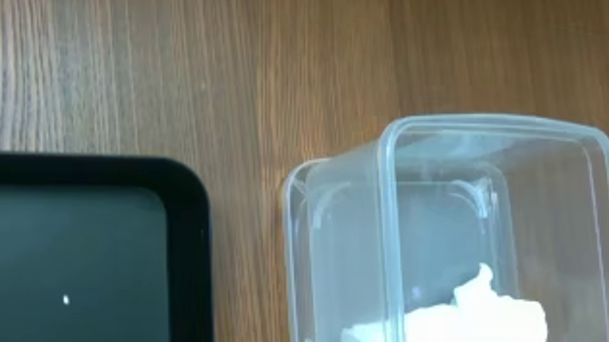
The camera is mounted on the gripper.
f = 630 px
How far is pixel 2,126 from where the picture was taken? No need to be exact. Approx. 0.32 m.
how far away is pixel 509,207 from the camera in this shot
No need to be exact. Approx. 0.46 m.
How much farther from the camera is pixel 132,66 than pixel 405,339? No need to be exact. Approx. 0.06 m.
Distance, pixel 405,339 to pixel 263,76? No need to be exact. Approx. 0.19 m.
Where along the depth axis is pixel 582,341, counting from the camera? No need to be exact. Approx. 0.41 m.
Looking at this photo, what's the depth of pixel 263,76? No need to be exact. Approx. 0.40 m.
